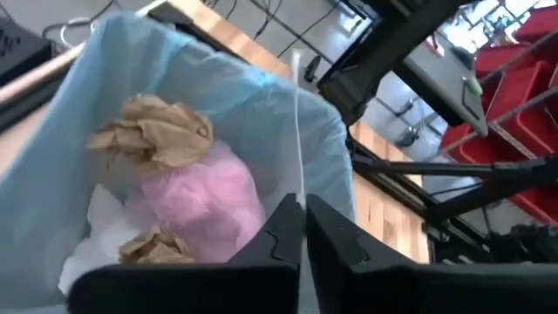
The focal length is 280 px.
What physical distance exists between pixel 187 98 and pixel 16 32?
59.6cm

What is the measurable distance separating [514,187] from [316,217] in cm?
63.5

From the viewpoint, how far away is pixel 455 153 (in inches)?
77.71

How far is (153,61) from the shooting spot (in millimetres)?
228

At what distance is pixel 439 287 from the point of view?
0.036m

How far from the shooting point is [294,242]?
2.67 inches

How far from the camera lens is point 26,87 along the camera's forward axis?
347 mm

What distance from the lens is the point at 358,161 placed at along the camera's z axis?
60.9cm

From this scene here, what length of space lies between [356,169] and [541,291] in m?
0.605

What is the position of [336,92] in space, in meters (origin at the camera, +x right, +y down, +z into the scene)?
(0.099, -0.121, 0.510)

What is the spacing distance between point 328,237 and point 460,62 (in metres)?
1.193

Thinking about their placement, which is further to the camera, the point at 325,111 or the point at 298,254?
the point at 325,111

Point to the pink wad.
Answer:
[202,194]

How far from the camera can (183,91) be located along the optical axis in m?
0.250

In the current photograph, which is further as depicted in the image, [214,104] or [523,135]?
[523,135]

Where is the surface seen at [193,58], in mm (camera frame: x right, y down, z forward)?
(-72, -83, 231)

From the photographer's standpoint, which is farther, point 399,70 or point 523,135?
point 523,135

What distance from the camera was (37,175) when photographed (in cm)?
16.4
